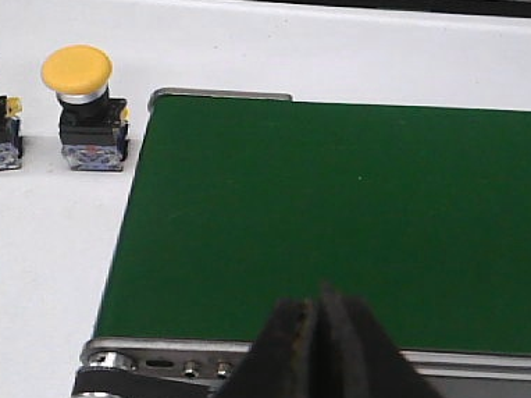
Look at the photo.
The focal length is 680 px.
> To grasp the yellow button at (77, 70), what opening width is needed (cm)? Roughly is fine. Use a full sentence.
For the yellow button at (77, 70), the width is 4 centimetres.
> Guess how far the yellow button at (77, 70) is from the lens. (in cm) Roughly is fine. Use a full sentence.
From the lens, the yellow button at (77, 70) is about 38 centimetres away.
